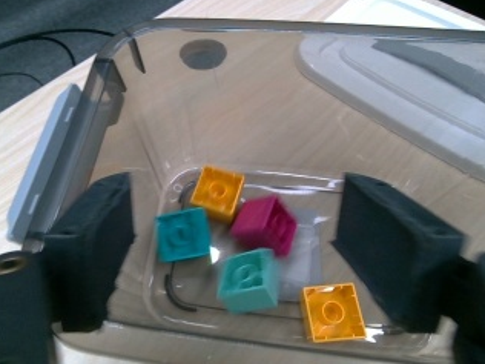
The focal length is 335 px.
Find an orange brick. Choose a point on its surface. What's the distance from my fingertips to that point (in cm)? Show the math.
Where the fingertips would meet: at (237, 201), depth ≈ 11.4 cm
Orange brick: at (217, 192), depth ≈ 24.6 cm
Forward = object depth − fingertip depth = 24.6 − 11.4 = 13.2 cm
Right of the fingertips ≈ -0.3 cm
Down from the fingertips ≈ 0.2 cm
Total distance = √(forward² + right² + down²) = √(13.2² + (-0.3)² + 0.2²) = 13.2 cm
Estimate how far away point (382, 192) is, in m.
0.087
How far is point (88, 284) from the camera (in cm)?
7.1
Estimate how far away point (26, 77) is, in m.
1.236
